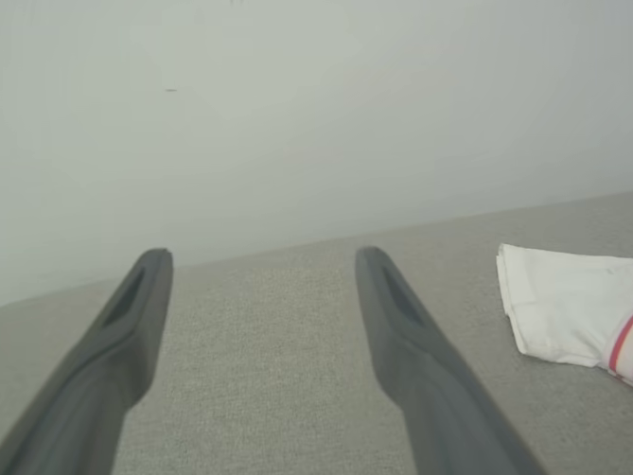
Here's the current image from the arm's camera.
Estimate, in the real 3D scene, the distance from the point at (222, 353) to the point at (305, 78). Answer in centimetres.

about 38.7 cm

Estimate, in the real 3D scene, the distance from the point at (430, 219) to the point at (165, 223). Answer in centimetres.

about 38.9 cm

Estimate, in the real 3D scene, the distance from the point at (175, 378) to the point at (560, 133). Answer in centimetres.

about 60.4 cm

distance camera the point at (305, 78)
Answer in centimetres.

about 58.7 cm

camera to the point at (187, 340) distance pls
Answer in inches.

about 14.0 in

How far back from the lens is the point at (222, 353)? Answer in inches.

about 13.2 in

